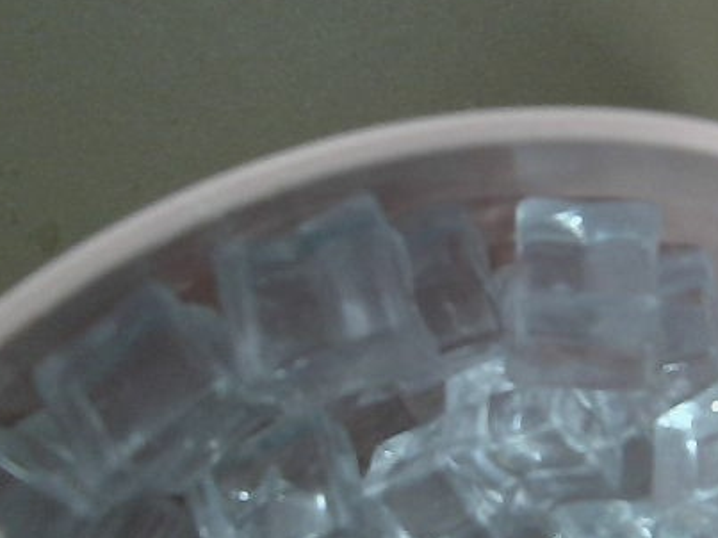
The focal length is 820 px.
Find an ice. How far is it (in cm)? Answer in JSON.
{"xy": [318, 300], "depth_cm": 11.3}
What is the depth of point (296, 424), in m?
0.13
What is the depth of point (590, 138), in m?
0.09
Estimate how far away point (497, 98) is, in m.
0.18
